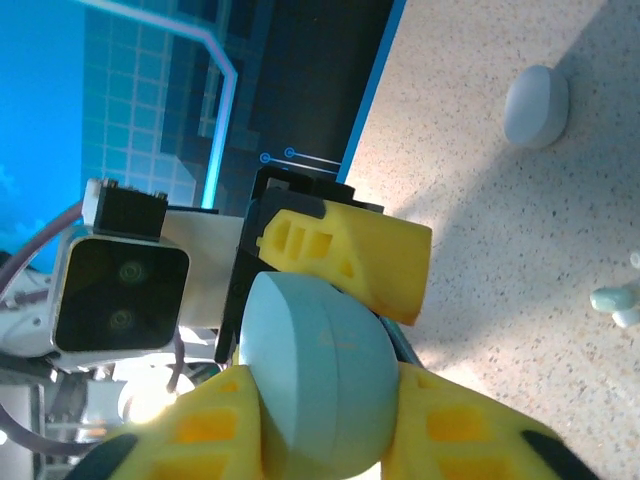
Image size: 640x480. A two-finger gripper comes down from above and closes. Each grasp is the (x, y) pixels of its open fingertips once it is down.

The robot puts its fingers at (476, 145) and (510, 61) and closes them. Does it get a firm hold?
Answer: No

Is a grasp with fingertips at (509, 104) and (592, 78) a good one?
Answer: Yes

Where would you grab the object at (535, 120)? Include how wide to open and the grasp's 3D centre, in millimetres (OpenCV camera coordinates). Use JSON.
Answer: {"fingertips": [[503, 135], [594, 71]], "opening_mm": 78, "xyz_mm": [169, -104, 295]}

